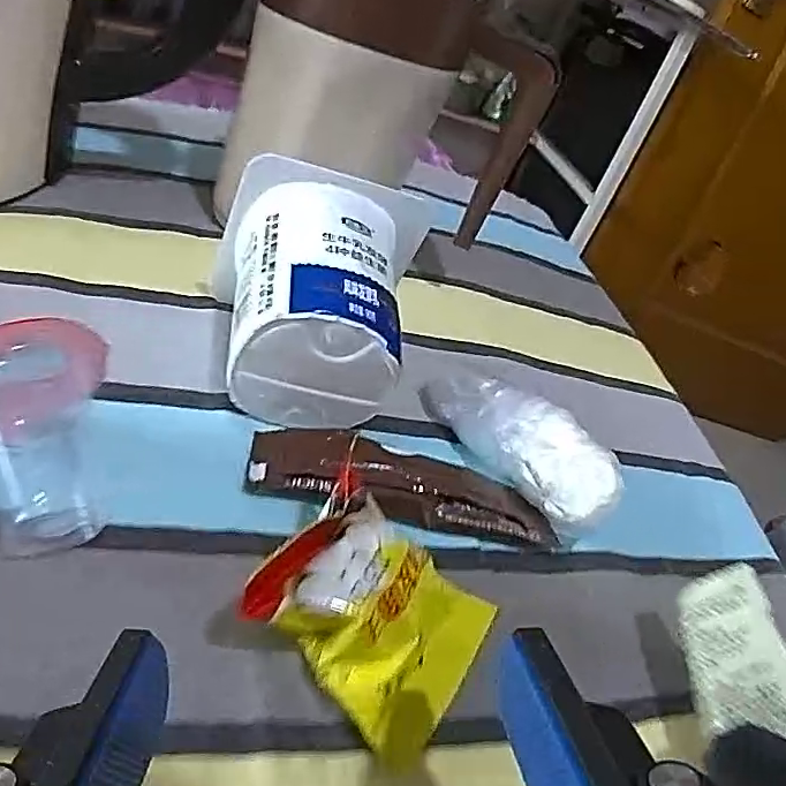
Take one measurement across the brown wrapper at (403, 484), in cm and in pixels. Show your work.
Actual size: about 8.9 cm
Opposite edges: (249, 451), (542, 514)
Apparent size = sqrt((542 - 249)^2 + (514 - 451)^2) = 300 px
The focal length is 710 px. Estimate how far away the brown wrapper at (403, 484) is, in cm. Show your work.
Depth = focal length * actual size / apparent size = 710 * 8.9 / 300 = 21.1 cm
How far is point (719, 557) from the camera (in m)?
0.238
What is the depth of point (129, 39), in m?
0.976
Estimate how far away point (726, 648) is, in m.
0.164
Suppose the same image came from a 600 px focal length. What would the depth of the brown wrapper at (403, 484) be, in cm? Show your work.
Depth = focal length * actual size / apparent size = 600 * 8.9 / 300 = 17.8 cm
